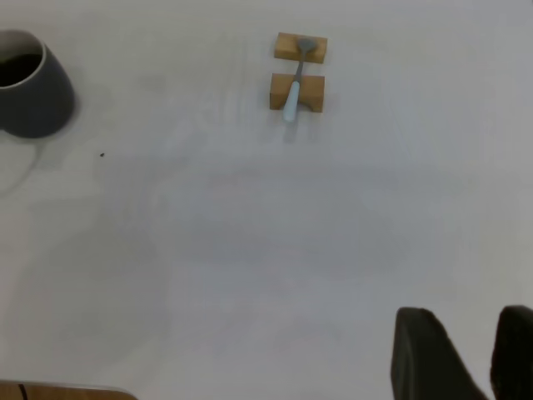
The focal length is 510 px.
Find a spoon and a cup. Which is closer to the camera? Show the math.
Spoon: pixel (292, 94), depth ~ 56.2 cm
Cup: pixel (34, 97), depth ~ 50.4 cm
Compare the depths: 50.4 < 56.2
Closer: cup
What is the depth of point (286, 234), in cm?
50.7
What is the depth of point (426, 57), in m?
0.616
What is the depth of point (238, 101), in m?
0.589
